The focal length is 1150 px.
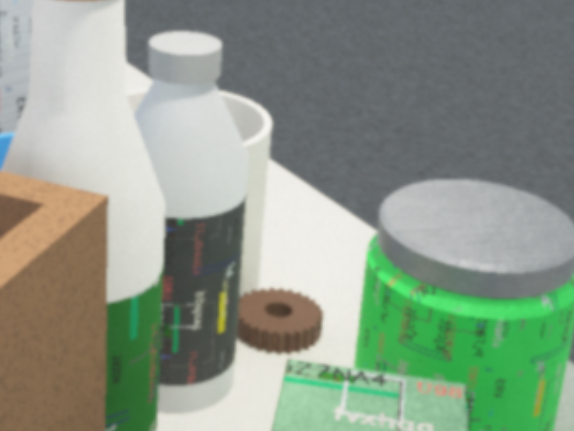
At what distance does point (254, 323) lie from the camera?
1.874ft

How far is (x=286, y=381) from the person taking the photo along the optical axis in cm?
39.0

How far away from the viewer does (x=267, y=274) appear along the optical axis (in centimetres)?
64.0

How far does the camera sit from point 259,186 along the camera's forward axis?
0.582m

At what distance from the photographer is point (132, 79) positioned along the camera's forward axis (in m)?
0.902

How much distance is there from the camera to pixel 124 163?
372mm

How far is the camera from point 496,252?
0.447 meters

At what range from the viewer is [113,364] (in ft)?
1.286
